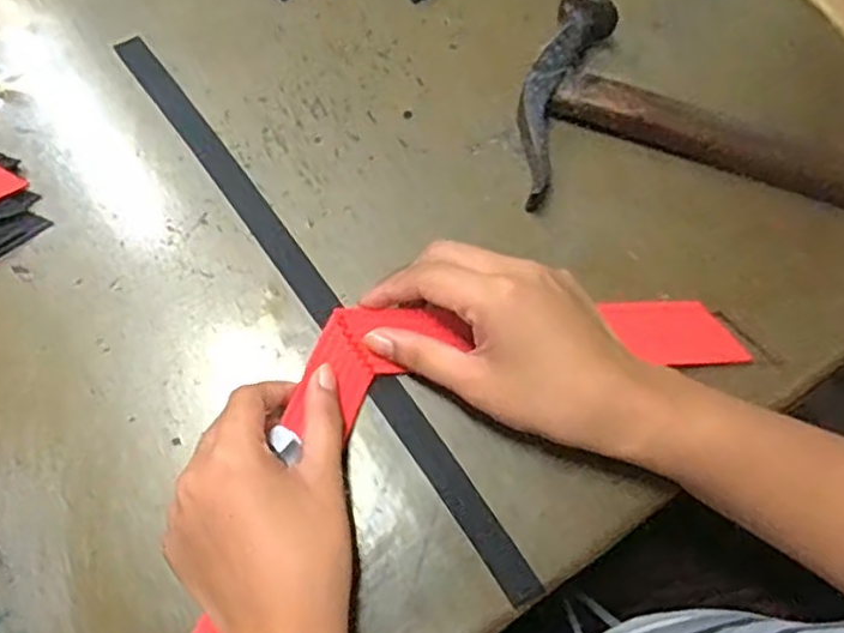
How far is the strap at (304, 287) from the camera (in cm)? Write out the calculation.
Edge pixels: (131, 40), (533, 600)
True size ≈ 36.3 cm
Size in pixels = √((533 - 131)² + (600 - 40)²) = 689 px
Focal length ≈ 750 px
Depth = focal length × true size / size in pixels = 750 × 36.3 / 689 = 39.5 cm
